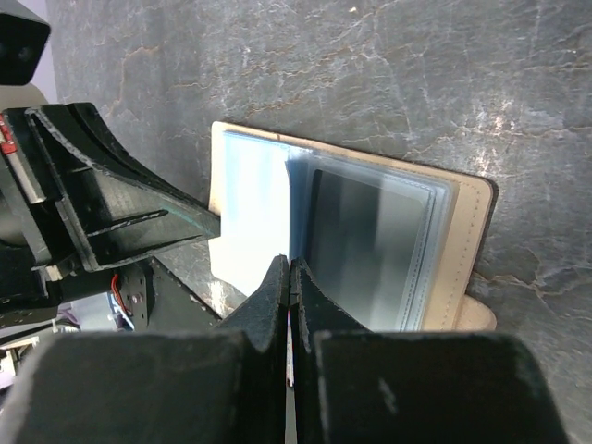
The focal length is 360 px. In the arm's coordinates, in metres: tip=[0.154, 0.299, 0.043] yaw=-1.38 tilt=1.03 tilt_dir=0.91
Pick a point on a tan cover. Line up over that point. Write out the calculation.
Tan cover: pixel (474, 190)
Going straight down, the gripper lands at: (336, 252)
Gap right in the image: about 0.058 m
Gap up in the image: about 0.033 m
Image right, in the arm's axes = (cos(yaw), sin(yaw)) = (cos(-1.38), sin(-1.38)) = (0.190, -0.982)
Image up, in the arm's axes = (-sin(yaw), cos(yaw)) = (0.982, 0.190)
Move = gap right * image right + gap up * image up = 0.058 * (0.190, -0.982) + 0.033 * (0.982, 0.190) = (0.043, -0.051) m
Goal = tip + move = (0.154, 0.299) + (0.043, -0.051) = (0.197, 0.248) m
Length of the move = sqrt(0.043^2 + (-0.051)^2) = 0.067 m
Lined up already (within 0.02 m)? 0.067 >= 0.02, so no
